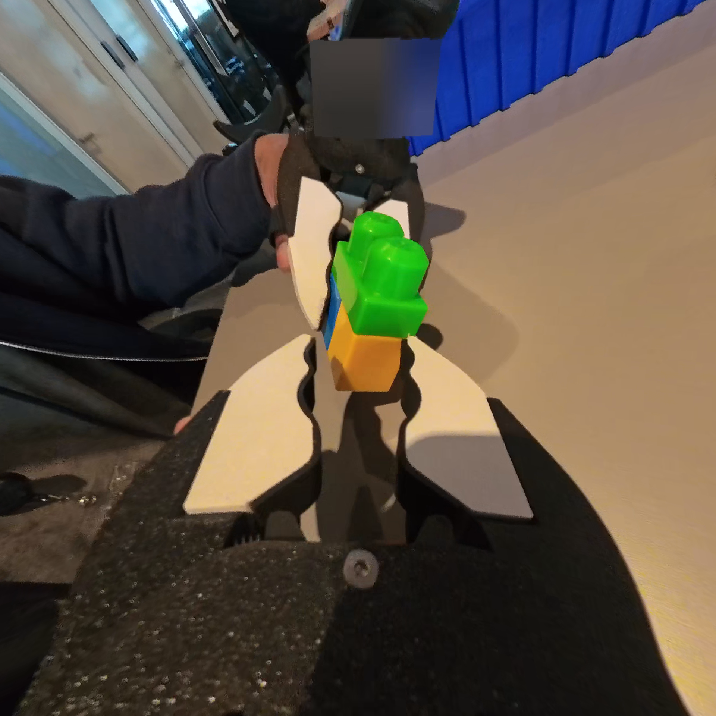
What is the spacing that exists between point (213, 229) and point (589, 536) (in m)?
0.359

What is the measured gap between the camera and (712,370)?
5.33 inches

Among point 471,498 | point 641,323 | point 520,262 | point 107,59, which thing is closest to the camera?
point 471,498

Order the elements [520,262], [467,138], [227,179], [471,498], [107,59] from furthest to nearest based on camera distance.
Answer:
[107,59] → [467,138] → [227,179] → [520,262] → [471,498]

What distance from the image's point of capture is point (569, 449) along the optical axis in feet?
0.467

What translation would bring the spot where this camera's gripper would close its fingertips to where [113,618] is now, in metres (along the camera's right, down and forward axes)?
(-0.038, 0.048, -0.098)

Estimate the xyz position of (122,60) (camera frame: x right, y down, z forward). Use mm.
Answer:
(-1813, -2289, 2309)

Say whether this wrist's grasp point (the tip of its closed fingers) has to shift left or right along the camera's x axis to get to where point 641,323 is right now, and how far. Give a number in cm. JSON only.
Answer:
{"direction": "right", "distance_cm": 14.8}

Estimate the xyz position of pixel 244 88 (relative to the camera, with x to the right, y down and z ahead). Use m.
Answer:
(-1.397, -3.326, 3.708)

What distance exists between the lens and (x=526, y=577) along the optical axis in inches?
1.96

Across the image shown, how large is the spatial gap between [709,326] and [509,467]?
6.15 inches

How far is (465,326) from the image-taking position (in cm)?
20.2

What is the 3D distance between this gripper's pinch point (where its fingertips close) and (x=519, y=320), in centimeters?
11.0

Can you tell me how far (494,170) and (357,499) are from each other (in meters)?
0.300

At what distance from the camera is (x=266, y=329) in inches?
11.60

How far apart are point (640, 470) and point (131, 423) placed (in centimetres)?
39.6

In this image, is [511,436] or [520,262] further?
[520,262]

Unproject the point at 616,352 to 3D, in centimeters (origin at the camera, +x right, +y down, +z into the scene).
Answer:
(13.4, -0.3, 15.5)

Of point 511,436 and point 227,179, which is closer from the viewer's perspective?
point 511,436

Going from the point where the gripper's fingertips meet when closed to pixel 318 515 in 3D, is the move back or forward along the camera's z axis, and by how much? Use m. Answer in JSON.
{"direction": "forward", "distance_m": 0.032}

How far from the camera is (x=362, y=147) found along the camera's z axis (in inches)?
7.63

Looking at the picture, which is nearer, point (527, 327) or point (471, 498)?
point (471, 498)

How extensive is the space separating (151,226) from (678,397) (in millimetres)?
438

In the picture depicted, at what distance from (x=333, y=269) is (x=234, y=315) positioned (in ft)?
0.666

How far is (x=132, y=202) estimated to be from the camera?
0.327m

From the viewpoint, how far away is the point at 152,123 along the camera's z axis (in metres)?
2.464

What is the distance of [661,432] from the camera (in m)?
0.132
